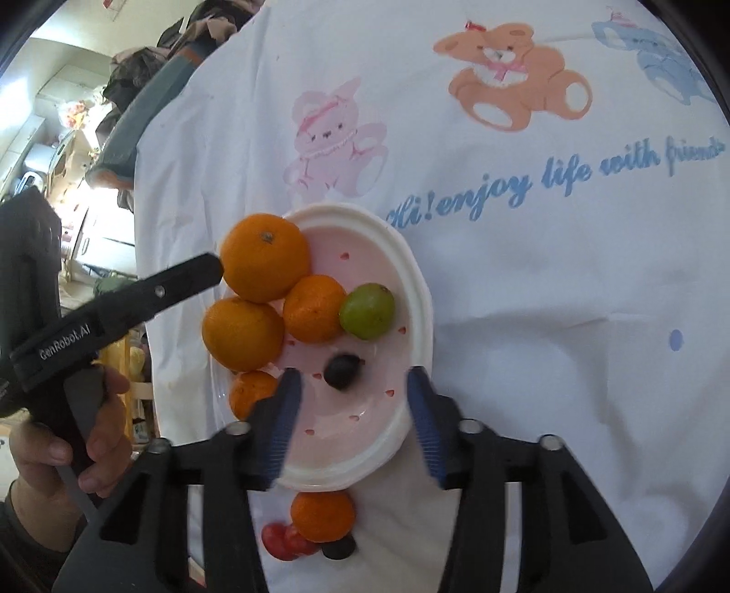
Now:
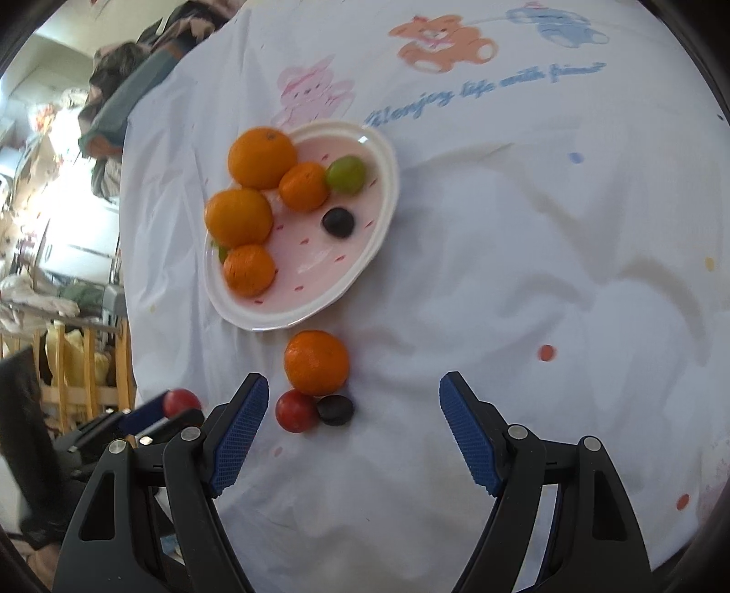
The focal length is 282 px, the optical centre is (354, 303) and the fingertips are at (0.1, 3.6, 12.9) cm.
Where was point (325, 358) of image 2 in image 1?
[326, 524]
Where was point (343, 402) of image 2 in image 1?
[345, 542]
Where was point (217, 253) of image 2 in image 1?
[221, 366]
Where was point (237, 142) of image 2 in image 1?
[230, 237]
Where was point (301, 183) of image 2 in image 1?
[308, 319]
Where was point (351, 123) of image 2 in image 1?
[374, 219]
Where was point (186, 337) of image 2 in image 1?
[203, 432]
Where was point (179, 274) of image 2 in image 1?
[191, 360]
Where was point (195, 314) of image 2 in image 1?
[209, 412]
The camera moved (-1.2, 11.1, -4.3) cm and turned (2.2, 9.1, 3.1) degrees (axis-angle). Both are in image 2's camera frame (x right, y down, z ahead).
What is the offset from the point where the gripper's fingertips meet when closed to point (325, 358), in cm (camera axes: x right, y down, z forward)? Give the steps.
In image 1: (326, 524)
Lens distortion: too large to triangulate
Depth ~ 16.8 cm
Right of the camera = (x - centre x) * depth / focal length = (325 - 354) * 16.8 / 282 = -1.7 cm
Down from the camera = (y - centre y) * depth / focal length = (358 - 303) * 16.8 / 282 = 3.3 cm
From the fingertips = (right, down, depth) - fingertips = (-1.7, 3.3, 16.8) - (0.1, 3.6, 12.9) = (-1.8, -0.3, 3.9) cm
Between the fingers? no
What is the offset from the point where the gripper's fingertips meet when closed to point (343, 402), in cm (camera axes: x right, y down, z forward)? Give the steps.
In image 1: (345, 542)
Lens distortion: too large to triangulate
Depth ~ 17.5 cm
Right of the camera ~ -0.7 cm
Down from the camera ~ 6.4 cm
From the fingertips = (right, down, depth) - fingertips = (-0.7, 6.4, 17.5) - (0.1, 3.6, 12.9) = (-0.8, 2.8, 4.6) cm
Between the fingers? no
